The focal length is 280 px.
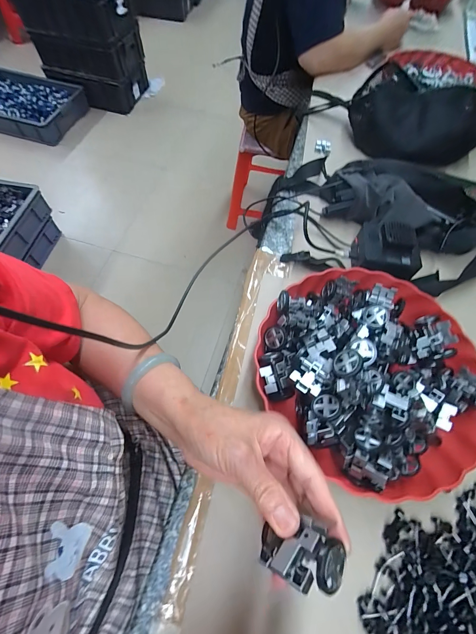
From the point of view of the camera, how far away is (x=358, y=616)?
9.60 inches

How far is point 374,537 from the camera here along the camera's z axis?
0.902ft

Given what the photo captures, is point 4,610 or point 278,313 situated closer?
point 4,610

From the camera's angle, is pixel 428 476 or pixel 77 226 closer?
pixel 428 476

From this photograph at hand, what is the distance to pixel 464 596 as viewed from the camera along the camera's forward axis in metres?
0.24

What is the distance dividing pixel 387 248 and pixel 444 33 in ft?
2.87

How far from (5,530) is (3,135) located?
222.6 centimetres

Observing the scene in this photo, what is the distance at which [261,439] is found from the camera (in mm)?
212

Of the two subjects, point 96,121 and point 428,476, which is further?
point 96,121

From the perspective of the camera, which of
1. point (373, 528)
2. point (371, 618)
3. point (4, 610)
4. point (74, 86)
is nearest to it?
point (4, 610)

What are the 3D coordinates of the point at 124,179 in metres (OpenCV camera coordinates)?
(-0.643, -0.775, 1.570)

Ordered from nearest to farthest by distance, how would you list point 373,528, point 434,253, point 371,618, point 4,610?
point 4,610 → point 371,618 → point 373,528 → point 434,253

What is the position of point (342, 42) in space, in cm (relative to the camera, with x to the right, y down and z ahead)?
(22.9, -60.1, 60.9)

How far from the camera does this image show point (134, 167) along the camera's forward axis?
162.4 centimetres

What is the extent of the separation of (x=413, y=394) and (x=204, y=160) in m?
1.79

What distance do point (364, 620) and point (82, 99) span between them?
2341 millimetres

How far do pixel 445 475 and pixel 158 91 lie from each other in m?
2.42

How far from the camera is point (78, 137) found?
1.60m

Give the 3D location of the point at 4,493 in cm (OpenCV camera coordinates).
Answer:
(-14.1, 10.6, 16.7)

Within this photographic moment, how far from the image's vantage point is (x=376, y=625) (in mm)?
239

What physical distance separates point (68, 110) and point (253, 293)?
190.5cm

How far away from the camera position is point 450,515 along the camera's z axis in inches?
11.07

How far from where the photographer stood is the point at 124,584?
28.0 centimetres
